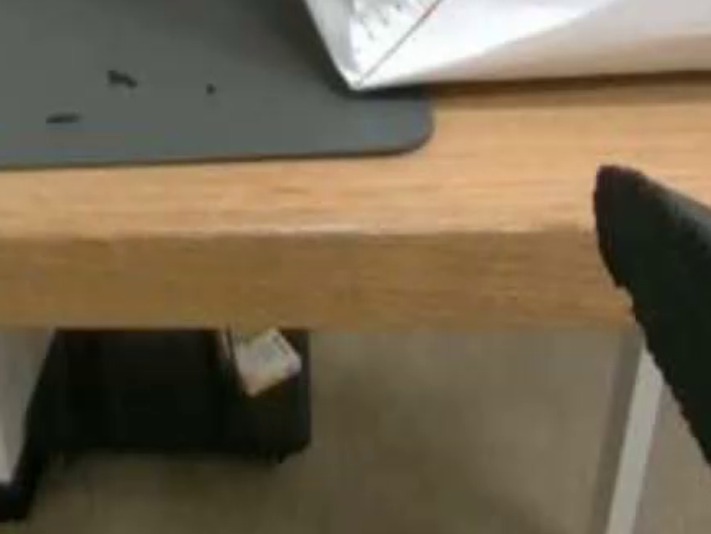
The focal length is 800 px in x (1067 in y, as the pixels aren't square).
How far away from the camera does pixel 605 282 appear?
0.702ft

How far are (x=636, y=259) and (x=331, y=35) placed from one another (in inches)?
5.64

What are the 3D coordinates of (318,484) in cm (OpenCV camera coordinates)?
(-6.2, 25.2, 127.0)

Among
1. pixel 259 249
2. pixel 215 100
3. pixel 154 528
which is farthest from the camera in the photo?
pixel 154 528

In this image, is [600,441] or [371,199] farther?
[600,441]

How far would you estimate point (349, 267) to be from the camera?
0.693ft

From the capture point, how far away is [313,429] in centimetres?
134.4

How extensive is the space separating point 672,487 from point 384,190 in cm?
124.4

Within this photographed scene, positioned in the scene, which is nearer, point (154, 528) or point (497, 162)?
point (497, 162)

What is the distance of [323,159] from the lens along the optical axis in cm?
23.1

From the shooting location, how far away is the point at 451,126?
243 millimetres

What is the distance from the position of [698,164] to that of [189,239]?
13.6 centimetres

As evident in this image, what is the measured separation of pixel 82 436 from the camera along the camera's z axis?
1.26m

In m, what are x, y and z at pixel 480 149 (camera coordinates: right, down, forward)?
(0.034, -0.025, 0.233)

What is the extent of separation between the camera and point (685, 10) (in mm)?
243

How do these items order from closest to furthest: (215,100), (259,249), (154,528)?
1. (259,249)
2. (215,100)
3. (154,528)

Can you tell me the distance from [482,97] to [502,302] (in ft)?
0.20

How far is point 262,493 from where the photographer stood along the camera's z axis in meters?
1.25

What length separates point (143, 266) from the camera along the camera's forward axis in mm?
210

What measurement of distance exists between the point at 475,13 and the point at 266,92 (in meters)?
0.07

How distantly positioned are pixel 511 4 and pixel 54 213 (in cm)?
13.9

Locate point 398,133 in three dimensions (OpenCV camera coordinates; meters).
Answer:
(0.012, -0.030, 0.237)

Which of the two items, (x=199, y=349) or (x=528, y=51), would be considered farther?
(x=199, y=349)
